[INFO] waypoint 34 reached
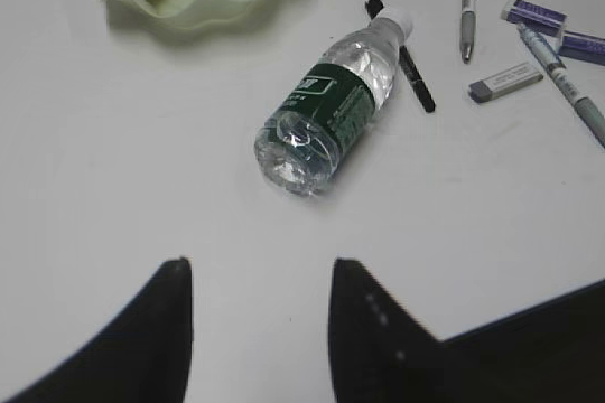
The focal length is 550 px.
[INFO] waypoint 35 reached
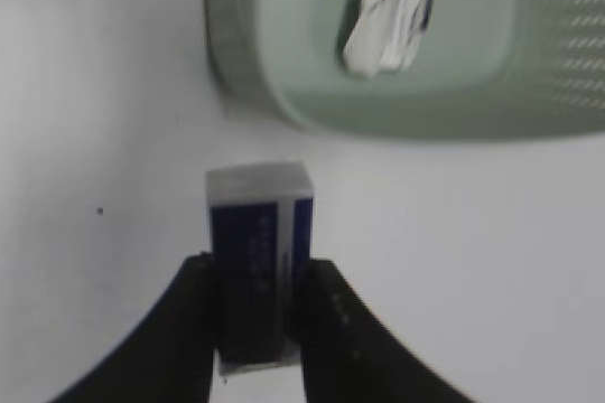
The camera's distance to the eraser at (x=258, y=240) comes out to 4.1 in.
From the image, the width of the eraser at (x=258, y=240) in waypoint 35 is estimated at 0.7 in.
